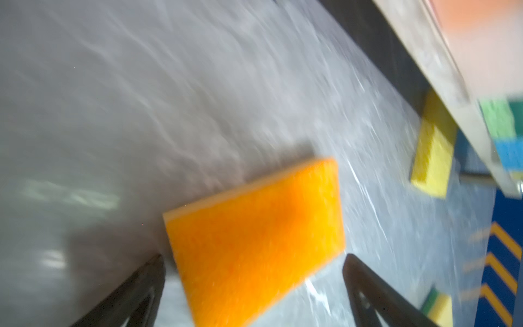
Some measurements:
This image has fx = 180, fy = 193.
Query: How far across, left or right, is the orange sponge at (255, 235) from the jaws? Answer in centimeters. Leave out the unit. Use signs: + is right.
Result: 0.1
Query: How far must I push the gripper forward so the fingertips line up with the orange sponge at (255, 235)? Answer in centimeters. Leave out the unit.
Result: 1.5
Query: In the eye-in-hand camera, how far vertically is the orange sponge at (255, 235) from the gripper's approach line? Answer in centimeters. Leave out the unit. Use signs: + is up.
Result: 0.4
